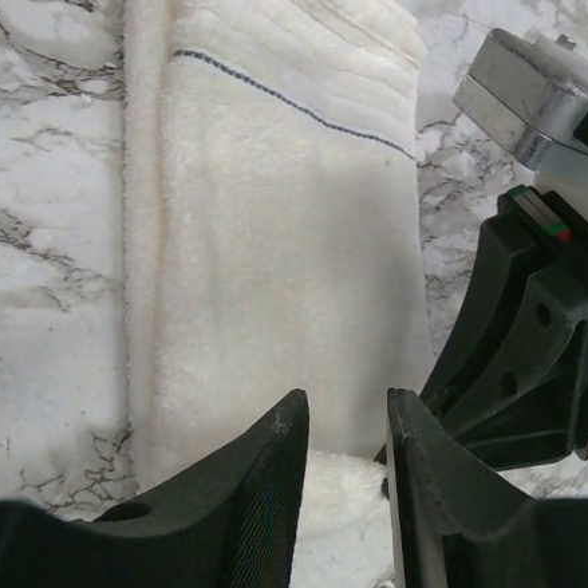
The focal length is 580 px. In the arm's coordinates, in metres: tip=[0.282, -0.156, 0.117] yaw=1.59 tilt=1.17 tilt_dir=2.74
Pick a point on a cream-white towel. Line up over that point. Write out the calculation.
Cream-white towel: pixel (276, 284)
Where the gripper would land: (168, 400)
Gap right in the image: about 0.044 m
Gap up in the image: about 0.050 m
Image right, in the arm's axes = (cos(yaw), sin(yaw)) = (cos(1.59), sin(1.59)) = (-0.019, 1.000)
Image up, in the arm's axes = (-sin(yaw), cos(yaw)) = (-1.000, -0.019)
Move = gap right * image right + gap up * image up = 0.044 * (-0.019, 1.000) + 0.050 * (-1.000, -0.019) = (-0.051, 0.043) m
Target = tip + move = (0.282, -0.156) + (-0.051, 0.043) = (0.231, -0.113) m
Length of the move = sqrt((-0.051)^2 + 0.043^2) = 0.067 m
Lined up to begin with (within 0.02 m)? 0.067 >= 0.02, so no
